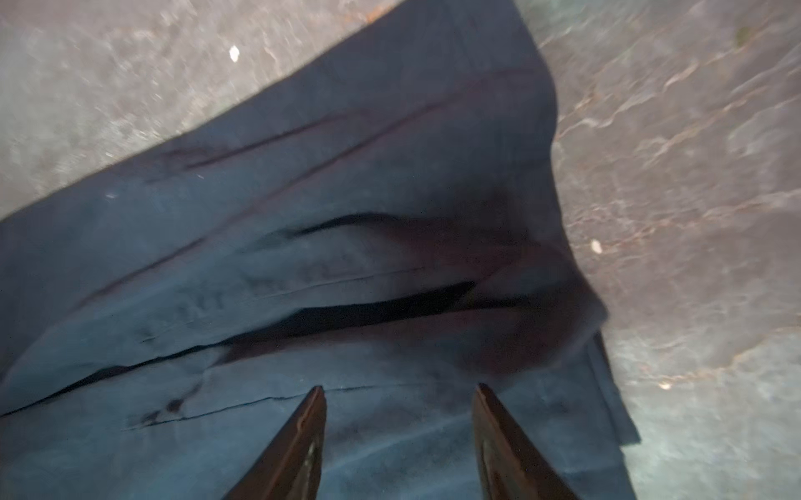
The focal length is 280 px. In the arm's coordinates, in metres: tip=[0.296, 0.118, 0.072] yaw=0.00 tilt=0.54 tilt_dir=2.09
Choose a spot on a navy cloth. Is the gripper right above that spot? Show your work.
Navy cloth: pixel (332, 242)
Going straight down, the gripper lands at: (419, 353)
Gap right in the picture: about -0.046 m
Gap up in the picture: about 0.052 m
Picture right, in the arm's axes = (cos(yaw), sin(yaw)) = (cos(0.00), sin(0.00)) = (1.000, 0.000)
Picture up, in the arm's axes = (-sin(yaw), cos(yaw)) = (0.000, 1.000)
Move = gap right * picture right + gap up * picture up = -0.046 * (1.000, 0.000) + 0.052 * (0.000, 1.000) = (-0.046, 0.052) m
Goal = tip + move = (0.296, 0.118) + (-0.046, 0.052) = (0.250, 0.170) m
Length of the move = sqrt((-0.046)^2 + 0.052^2) = 0.069 m
Lined up (within 0.02 m)? 0.069 >= 0.02, so no
